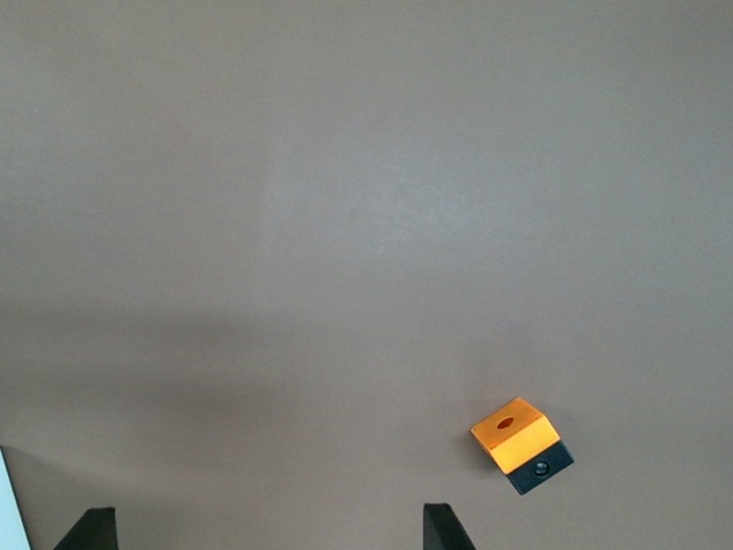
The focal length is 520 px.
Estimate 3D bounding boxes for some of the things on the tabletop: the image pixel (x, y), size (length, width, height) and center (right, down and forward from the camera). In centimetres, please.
orange and black block: [522, 441], [7.5, 7.3, 7.3], [17.6, 19.4, 61.5] cm

